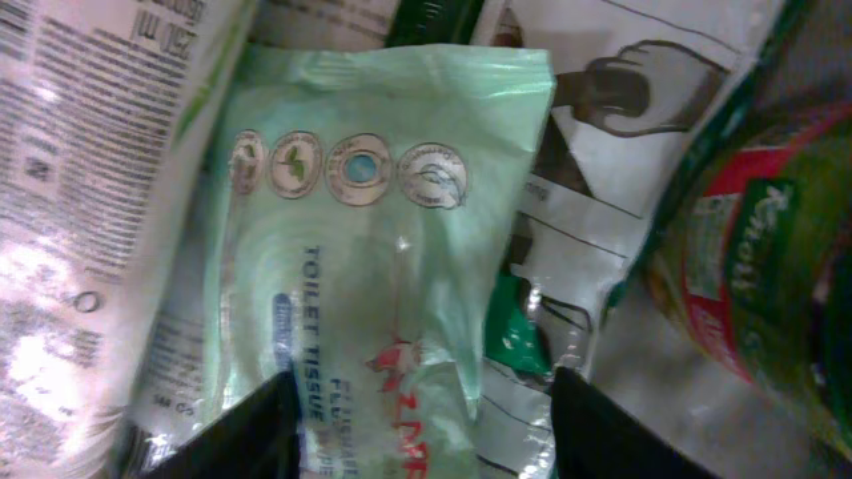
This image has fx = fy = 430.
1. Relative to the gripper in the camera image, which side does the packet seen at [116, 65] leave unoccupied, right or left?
right
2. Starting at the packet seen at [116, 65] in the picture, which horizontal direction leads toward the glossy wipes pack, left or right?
right
